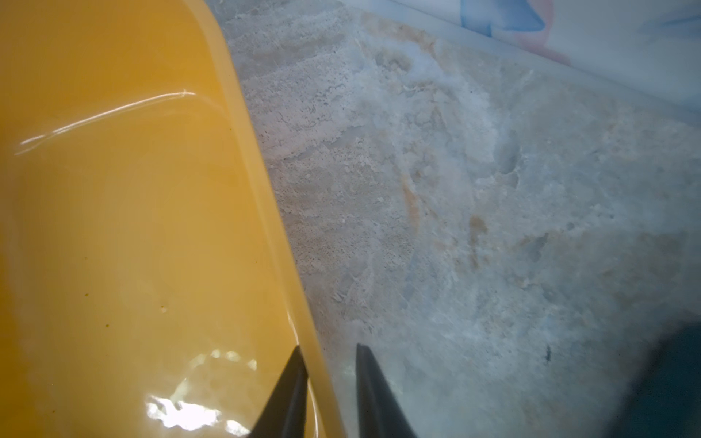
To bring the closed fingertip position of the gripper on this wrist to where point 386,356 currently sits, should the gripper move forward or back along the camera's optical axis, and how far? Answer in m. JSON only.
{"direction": "forward", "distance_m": 0.047}

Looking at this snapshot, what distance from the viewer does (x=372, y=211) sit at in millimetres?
148

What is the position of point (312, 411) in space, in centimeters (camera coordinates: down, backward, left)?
(9.8, -13.3, 1.1)

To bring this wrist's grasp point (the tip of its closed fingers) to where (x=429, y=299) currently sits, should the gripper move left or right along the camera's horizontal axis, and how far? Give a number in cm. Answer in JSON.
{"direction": "right", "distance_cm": 5.8}

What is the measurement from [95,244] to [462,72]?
0.775 feet

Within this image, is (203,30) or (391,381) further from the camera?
(391,381)

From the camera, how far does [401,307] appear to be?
0.472 ft

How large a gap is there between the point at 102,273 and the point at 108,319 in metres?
0.023

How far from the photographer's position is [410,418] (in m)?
0.139

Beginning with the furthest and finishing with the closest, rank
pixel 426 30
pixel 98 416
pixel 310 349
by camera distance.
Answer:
pixel 426 30 > pixel 98 416 > pixel 310 349

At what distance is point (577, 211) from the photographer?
0.501ft

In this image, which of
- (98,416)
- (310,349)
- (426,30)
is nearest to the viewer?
(310,349)

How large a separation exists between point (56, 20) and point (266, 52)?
0.297ft

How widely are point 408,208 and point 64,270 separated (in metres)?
0.194

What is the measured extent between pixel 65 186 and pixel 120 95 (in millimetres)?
56

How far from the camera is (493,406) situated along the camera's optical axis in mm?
142

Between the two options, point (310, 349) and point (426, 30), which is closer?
point (310, 349)

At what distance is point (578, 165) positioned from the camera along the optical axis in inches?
6.11

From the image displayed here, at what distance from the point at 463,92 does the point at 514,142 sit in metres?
0.044

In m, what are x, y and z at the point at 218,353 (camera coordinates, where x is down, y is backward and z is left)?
(0.068, -0.133, 0.062)

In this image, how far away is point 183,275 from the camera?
0.135 m

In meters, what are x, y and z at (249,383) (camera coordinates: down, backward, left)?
(0.083, -0.133, 0.045)

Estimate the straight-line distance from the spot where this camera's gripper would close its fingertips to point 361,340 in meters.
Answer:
0.053

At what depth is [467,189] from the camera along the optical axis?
5.94 inches

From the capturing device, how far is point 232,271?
136 millimetres

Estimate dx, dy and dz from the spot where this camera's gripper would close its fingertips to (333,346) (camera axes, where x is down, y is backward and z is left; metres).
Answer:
(0.018, -0.046, -0.001)
